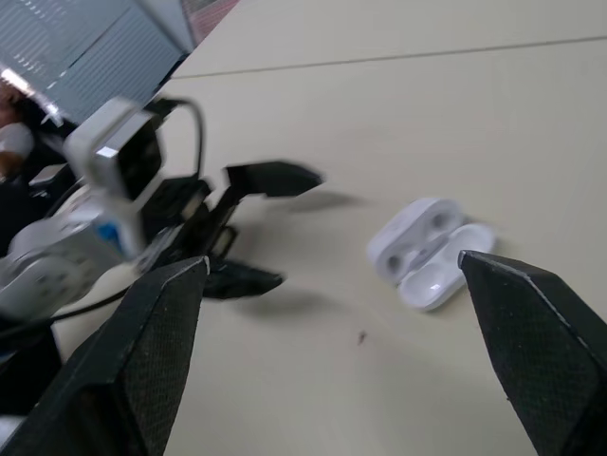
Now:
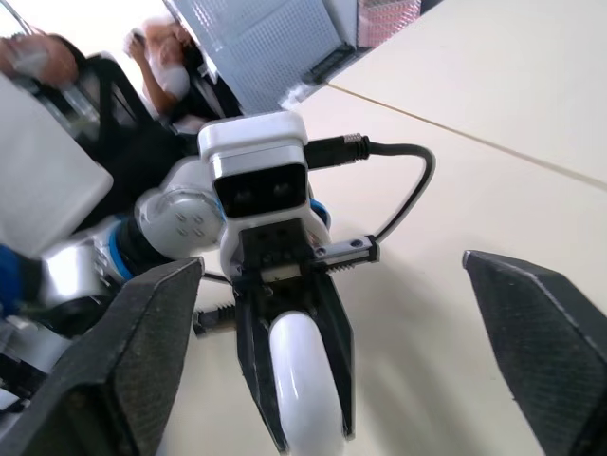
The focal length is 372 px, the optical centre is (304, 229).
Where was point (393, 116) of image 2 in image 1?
[234, 77]
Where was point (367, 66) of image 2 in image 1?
[203, 51]
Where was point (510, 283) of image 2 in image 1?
on the gripper
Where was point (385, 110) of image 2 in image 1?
[226, 76]
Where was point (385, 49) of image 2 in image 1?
[215, 34]
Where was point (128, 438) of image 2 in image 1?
on the gripper
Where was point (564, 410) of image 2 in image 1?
on the gripper
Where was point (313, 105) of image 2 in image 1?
hidden
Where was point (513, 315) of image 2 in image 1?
on the gripper
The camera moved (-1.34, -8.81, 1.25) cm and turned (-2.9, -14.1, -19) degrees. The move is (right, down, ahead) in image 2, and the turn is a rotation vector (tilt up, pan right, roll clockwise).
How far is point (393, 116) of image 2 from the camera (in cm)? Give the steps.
In image 1: (234, 77)
Lens distortion: small
Without the rotation = (234, 77) rotated by (2.9, 14.1, 19) degrees = (382, 55)
Shift in y = 55 − 116 = -61 px
Pixels from centre = 55 − 229 = -174 px
Depth = (focal length × move down − pixels from centre × move ahead) / shift = (372 × (-8.81) − (-174) × 1.25) / (-61) = (-3277.32 − (-217.5)) / (-61) = -3059.82 / (-61) = 50.2 cm
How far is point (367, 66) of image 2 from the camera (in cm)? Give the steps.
In image 1: (203, 51)
Lens distortion: small
Without the rotation = (203, 51) rotated by (2.9, 14.1, 19) degrees = (360, 22)
Shift in y = 22 − 66 = -44 px
Pixels from centre = 22 − 229 = -207 px
Depth = (focal length × move down − pixels from centre × move ahead) / shift = (372 × (-8.81) − (-207) × 1.25) / (-44) = (-3277.32 − (-258.75)) / (-44) = -3018.57 / (-44) = 68.6 cm
